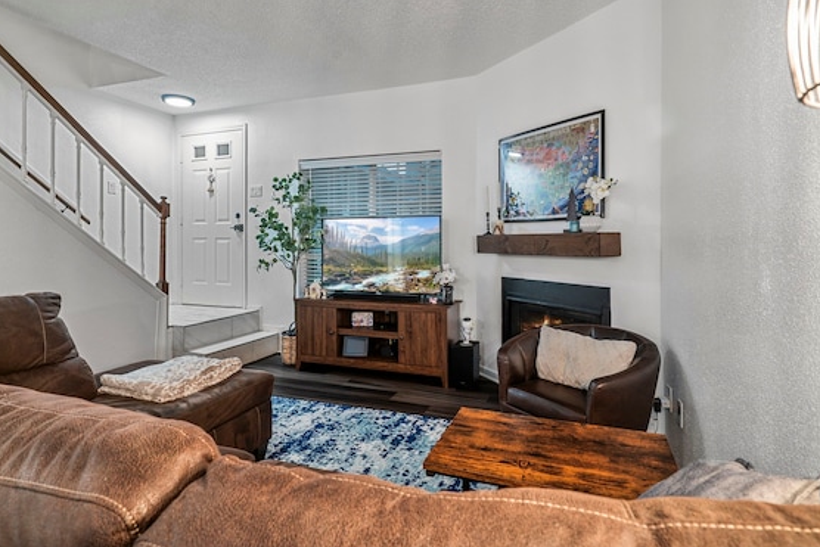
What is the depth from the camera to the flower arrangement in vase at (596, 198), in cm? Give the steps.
Opposite edges: (603, 177), (583, 231)
Real size across the line of sight ≈ 39.0 cm
Size in the image = √((603 − 583)² + (231 − 177)²) = 58 px
Focal length ≈ 430 px
Distance = focal length × real size / size in the image = 430 × 39.0 / 58 = 289.1 cm
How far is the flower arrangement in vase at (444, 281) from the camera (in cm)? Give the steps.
Opposite edges: (448, 263), (444, 303)
Real size across the line of sight ≈ 36.8 cm
Size in the image = √((448 − 444)² + (303 − 263)²) = 40 px
Distance = focal length × real size / size in the image = 430 × 36.8 / 40 = 395.6 cm
